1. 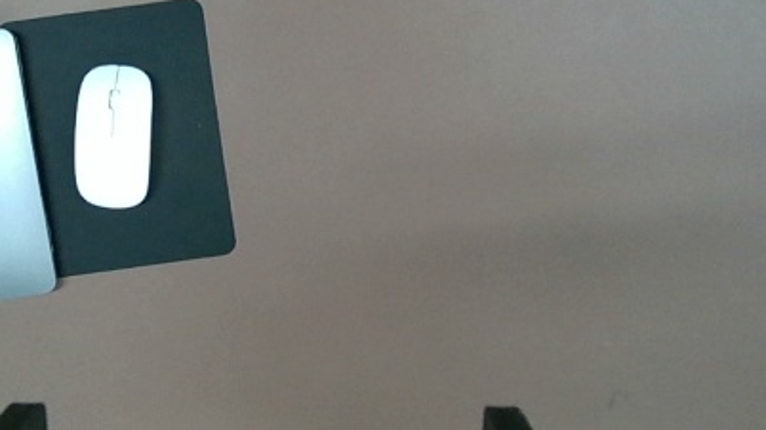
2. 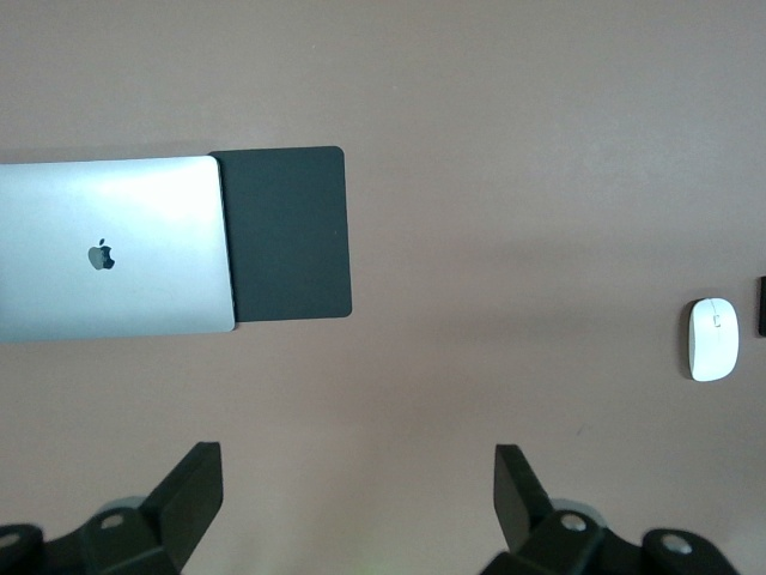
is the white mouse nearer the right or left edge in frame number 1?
left
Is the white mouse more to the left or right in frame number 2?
right
